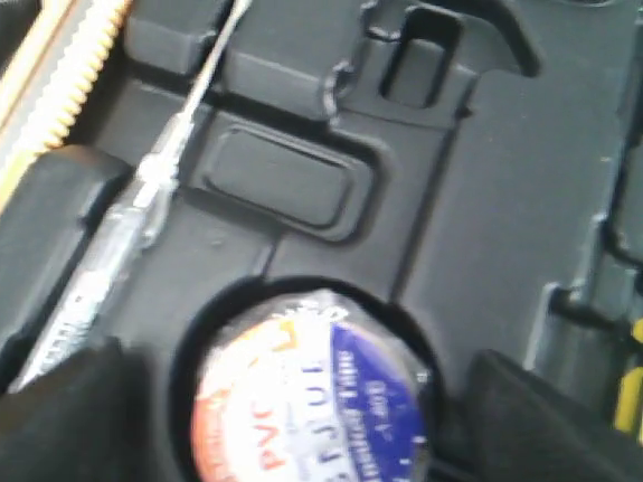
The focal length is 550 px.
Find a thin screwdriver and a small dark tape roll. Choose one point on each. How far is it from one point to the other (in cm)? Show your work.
Thin screwdriver: at (141, 213), depth: about 14.0 cm
Small dark tape roll: at (312, 408), depth: about 11.2 cm
Offset across the image: about 5.9 cm
Depth offset = 14.0 - 11.2 = 2.8 cm
Straight-line distance = sqrt(offset across the image^2 + depth offset^2) = sqrt(5.9^2 + 2.8^2) = 6.5 cm
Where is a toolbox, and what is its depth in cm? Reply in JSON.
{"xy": [510, 168], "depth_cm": 14.3}
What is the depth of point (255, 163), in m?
0.153
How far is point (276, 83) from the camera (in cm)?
15.5
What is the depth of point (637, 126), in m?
0.152
